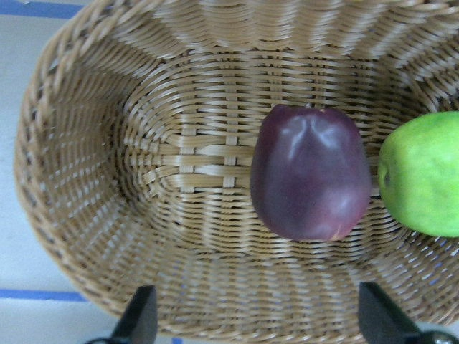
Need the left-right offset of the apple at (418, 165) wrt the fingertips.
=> Right 10.0 cm
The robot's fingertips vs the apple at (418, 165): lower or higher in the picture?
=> Lower
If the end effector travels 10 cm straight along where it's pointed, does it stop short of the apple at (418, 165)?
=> No
